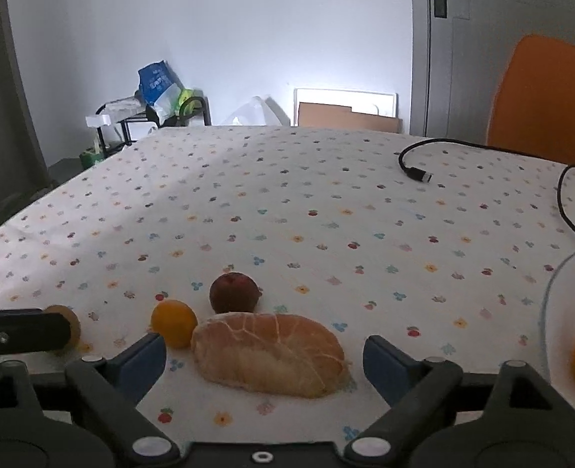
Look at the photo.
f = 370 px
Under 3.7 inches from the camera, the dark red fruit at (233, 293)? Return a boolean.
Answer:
False
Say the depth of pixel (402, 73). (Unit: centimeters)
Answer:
Somewhere near 144.1 centimeters.
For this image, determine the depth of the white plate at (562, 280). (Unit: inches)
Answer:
5.9 inches or so.
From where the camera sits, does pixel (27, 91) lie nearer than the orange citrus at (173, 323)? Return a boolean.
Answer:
False
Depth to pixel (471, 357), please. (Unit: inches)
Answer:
Its depth is about 6.3 inches.
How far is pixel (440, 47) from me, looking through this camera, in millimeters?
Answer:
That's 1300 millimeters.
